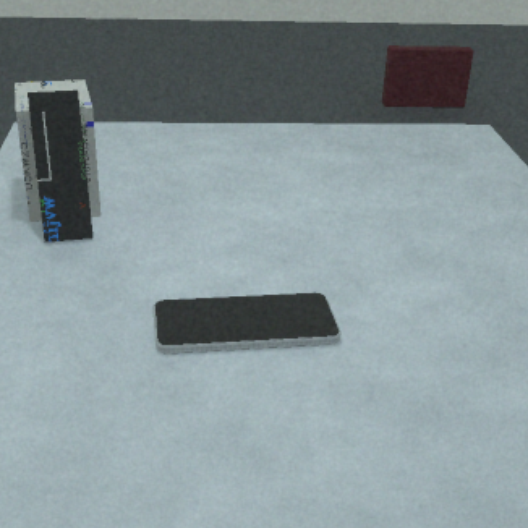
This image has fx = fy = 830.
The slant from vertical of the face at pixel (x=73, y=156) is 22 degrees.
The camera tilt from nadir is 61 degrees.
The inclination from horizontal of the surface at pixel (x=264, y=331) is 0 degrees.
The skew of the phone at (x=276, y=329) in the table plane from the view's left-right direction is 9 degrees.
